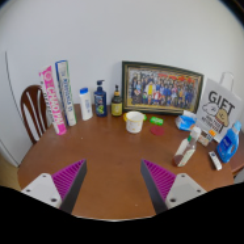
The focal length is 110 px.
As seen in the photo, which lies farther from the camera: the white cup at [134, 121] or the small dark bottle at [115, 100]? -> small dark bottle
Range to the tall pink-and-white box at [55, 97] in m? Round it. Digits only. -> 0.47
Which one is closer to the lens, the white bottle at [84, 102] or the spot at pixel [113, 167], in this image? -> spot at pixel [113, 167]
